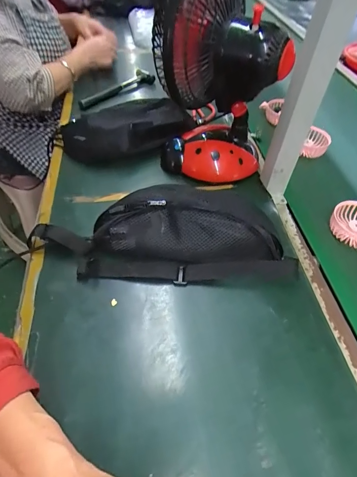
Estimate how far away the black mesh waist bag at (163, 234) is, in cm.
47.6
